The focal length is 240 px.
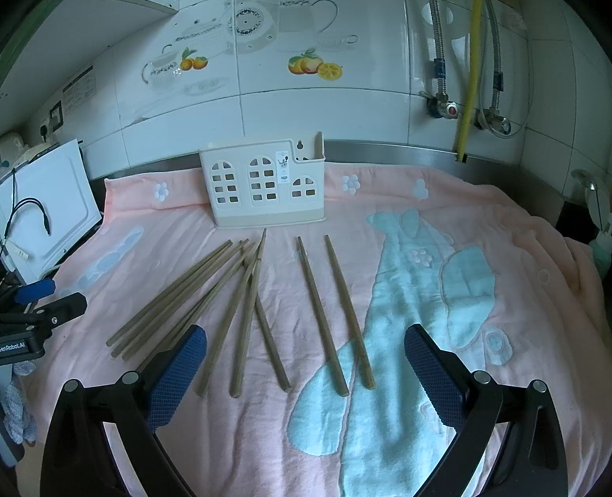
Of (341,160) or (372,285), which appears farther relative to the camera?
(341,160)

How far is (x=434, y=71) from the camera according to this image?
1.097 feet

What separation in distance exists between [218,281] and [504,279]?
0.39 m

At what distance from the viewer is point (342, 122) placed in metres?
0.42

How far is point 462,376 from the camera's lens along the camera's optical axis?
0.06m

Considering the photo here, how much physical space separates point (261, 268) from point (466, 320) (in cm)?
25.9

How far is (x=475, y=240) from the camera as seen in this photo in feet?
1.12

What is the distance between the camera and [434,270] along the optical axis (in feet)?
0.97

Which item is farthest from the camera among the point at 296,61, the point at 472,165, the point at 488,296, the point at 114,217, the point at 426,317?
the point at 114,217

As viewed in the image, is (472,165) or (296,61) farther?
(472,165)

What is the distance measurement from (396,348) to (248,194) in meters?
0.30

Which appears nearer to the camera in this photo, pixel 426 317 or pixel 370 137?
pixel 426 317

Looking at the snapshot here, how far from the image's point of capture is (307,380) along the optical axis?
186 millimetres

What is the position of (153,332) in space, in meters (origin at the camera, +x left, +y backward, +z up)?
(0.173, -0.225, -0.094)

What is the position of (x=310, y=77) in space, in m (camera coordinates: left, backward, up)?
(-0.010, -0.376, 0.322)

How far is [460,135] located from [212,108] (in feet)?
1.69

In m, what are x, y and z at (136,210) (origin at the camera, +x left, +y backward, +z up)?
(0.417, -0.492, 0.098)

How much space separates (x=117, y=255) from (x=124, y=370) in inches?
10.55

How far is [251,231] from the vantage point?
391mm

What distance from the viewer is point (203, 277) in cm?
30.0

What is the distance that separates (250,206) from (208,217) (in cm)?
11.5

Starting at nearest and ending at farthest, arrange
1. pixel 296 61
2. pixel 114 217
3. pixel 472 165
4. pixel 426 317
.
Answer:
pixel 426 317 < pixel 296 61 < pixel 472 165 < pixel 114 217

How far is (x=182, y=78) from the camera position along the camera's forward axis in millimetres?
369
